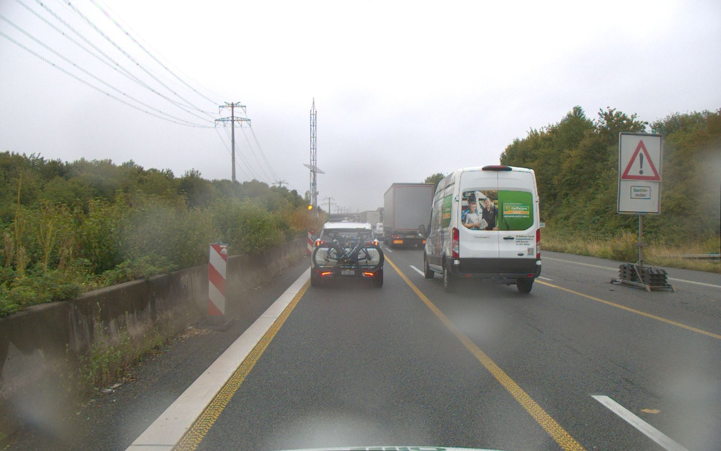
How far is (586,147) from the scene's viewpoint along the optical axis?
49.1 metres

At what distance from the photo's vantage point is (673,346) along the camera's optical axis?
782 centimetres

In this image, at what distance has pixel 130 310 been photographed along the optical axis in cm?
679

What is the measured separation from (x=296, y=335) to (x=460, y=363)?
266cm

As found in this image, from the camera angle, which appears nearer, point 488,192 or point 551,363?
point 551,363

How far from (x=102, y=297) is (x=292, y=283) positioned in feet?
31.8

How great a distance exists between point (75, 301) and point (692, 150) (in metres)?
34.7

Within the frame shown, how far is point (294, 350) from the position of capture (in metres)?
7.47

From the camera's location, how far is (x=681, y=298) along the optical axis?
13108mm

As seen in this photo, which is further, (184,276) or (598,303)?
(598,303)

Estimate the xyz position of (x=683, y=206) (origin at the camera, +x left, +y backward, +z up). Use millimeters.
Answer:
(-16927, -32404, 773)

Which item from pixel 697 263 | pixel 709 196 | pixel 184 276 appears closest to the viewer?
pixel 184 276

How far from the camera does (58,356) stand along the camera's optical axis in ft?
16.7

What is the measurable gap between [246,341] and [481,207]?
258 inches

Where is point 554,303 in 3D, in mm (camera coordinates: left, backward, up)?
(-3753, -12087, -1557)

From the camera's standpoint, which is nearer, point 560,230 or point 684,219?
point 684,219

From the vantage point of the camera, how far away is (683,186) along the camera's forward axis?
31.8m

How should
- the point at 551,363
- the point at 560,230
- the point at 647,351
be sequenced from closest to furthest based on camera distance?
1. the point at 551,363
2. the point at 647,351
3. the point at 560,230

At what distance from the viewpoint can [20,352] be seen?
14.9 ft

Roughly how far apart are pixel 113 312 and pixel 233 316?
376 cm

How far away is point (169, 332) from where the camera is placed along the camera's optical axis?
24.7 feet

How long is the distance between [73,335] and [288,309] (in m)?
5.61

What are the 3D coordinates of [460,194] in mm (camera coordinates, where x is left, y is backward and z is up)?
(-1998, -12944, 556)
